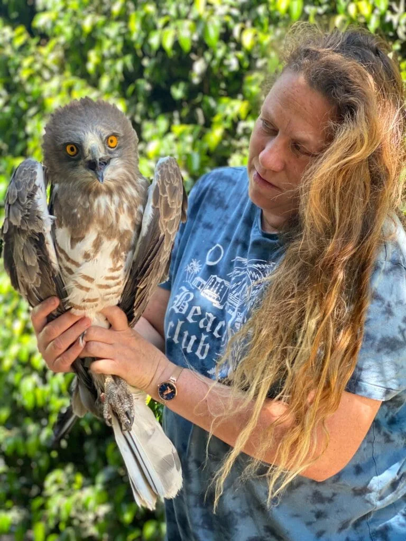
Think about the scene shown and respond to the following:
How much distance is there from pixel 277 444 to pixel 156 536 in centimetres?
208

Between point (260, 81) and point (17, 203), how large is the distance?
1.75 meters

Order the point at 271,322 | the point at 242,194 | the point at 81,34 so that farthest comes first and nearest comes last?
the point at 81,34 > the point at 242,194 > the point at 271,322

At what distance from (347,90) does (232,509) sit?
1199 millimetres

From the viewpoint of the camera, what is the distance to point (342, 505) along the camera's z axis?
1.66m

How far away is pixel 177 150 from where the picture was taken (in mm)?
3205

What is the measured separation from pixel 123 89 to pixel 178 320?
217cm

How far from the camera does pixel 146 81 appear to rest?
141 inches

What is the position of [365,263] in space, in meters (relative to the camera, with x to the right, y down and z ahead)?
(0.41, -0.02, 1.55)

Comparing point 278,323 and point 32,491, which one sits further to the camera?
point 32,491

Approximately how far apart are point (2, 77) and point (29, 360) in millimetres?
1771

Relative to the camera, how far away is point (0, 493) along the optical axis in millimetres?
3801

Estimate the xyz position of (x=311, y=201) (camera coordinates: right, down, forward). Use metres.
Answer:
(0.28, -0.18, 1.57)

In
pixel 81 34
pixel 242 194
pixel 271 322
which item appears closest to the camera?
pixel 271 322

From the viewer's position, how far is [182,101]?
3.65 m

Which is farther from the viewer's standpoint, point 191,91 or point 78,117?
point 191,91

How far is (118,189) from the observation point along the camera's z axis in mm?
1923

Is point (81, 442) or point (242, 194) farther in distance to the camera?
point (81, 442)

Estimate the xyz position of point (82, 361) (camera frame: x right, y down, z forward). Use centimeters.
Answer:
(-39, 29, 196)

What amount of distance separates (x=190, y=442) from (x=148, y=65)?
7.67 ft

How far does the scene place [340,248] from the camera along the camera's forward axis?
1570mm

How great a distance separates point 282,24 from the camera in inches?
122

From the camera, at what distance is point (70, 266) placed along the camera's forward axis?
1.85 meters
